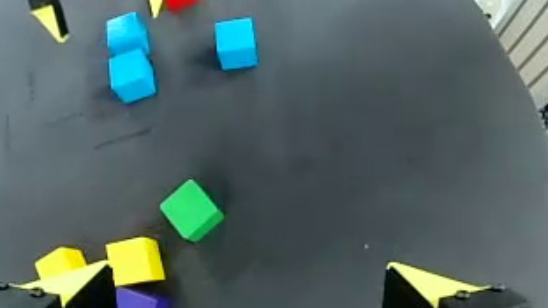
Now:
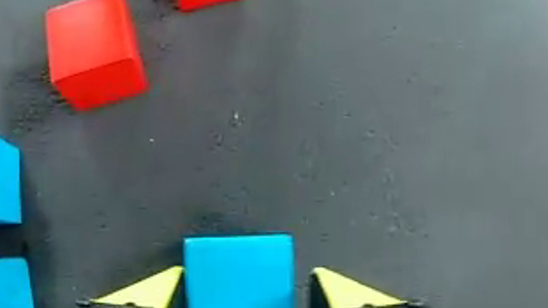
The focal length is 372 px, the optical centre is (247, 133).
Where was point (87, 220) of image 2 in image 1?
[177, 48]
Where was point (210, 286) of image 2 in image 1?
[225, 36]
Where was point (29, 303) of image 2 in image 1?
[151, 82]
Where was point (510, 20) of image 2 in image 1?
out of view
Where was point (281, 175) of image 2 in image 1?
[255, 19]
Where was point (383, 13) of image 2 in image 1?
out of view
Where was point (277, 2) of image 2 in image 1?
out of view
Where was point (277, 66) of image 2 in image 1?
out of view
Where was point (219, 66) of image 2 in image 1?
out of view
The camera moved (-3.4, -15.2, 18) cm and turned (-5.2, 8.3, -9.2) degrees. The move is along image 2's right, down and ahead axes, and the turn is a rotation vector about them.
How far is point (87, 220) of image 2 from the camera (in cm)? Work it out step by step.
Same point in image 1: (177, 48)
Lens distortion: too large to triangulate
Depth ~ 12.9 cm
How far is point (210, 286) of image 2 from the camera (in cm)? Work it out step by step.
Same point in image 1: (225, 36)
Lens distortion: too large to triangulate
Depth ~ 9.8 cm
